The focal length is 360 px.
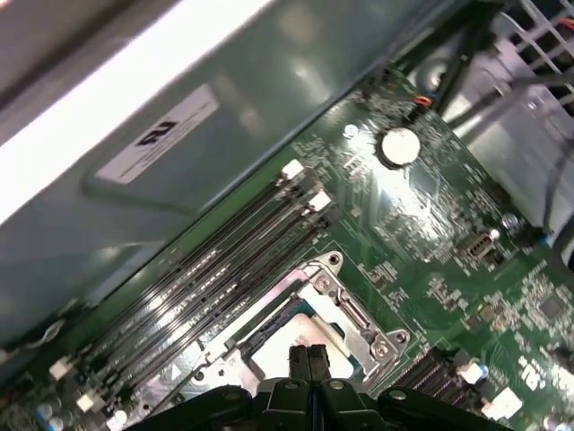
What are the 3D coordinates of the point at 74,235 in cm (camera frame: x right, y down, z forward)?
(-5.8, 0.4, 9.6)

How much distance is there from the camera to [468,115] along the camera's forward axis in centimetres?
21.3

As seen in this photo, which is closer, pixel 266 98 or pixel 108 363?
pixel 266 98

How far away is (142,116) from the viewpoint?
68mm

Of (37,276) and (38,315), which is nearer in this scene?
(37,276)

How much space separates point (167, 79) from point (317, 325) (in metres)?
0.15

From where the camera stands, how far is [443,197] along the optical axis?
0.641ft

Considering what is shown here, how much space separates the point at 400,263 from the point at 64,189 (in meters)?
0.17

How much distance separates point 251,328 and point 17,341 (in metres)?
0.10

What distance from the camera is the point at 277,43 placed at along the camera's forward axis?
0.09 m

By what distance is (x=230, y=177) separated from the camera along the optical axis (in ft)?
0.57

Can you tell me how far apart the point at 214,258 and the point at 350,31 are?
0.12 meters

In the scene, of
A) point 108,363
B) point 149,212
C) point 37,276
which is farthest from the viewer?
point 108,363

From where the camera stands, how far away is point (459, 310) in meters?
0.19

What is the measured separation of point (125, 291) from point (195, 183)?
0.289ft

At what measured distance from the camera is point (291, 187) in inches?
7.21

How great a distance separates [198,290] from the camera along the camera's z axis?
18.8 centimetres

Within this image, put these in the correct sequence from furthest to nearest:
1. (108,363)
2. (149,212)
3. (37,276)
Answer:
(108,363)
(149,212)
(37,276)

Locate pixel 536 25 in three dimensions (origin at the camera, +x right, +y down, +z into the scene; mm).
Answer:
(132, -102, 185)

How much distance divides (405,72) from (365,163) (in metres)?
0.07

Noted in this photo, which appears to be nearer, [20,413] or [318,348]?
[318,348]

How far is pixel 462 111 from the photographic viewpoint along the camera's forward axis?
8.39 inches

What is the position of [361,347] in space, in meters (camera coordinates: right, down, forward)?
(0.040, 0.066, 0.185)
